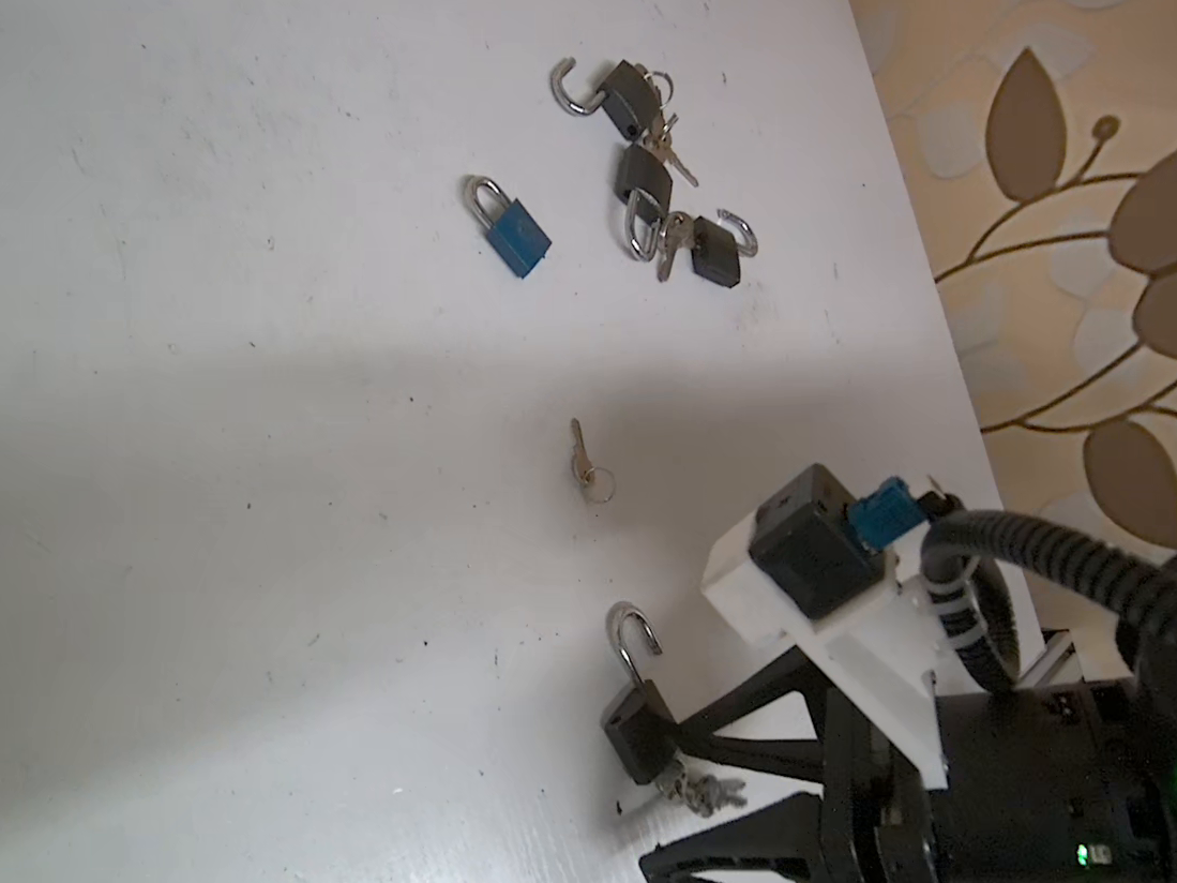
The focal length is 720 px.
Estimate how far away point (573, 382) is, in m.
0.330
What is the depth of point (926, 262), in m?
0.613
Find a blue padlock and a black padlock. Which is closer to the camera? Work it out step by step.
Blue padlock: at (517, 236), depth ≈ 31.4 cm
Black padlock: at (638, 173), depth ≈ 37.4 cm
Comparison: 31.4 < 37.4
Answer: blue padlock
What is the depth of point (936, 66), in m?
0.643
